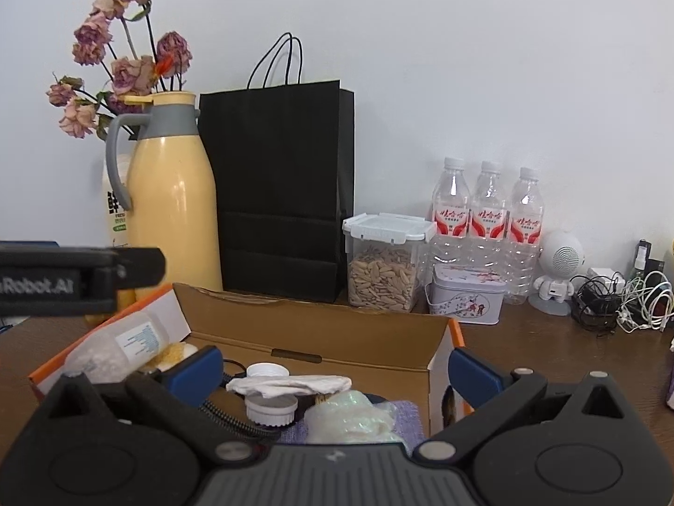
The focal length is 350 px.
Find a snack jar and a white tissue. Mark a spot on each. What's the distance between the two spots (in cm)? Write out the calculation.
Snack jar: pixel (386, 247), depth ≈ 46.5 cm
White tissue: pixel (306, 383), depth ≈ 24.8 cm
Offset in the image plane ≈ 14.4 cm
Depth offset = 46.5 - 24.8 = 21.7 cm
Distance = sqrt(offset in the image plane^2 + depth offset^2) = sqrt(14.4^2 + 21.7^2) = 26.0 cm
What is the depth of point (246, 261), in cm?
55.1
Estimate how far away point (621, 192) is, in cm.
46.5
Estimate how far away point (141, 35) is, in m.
0.576
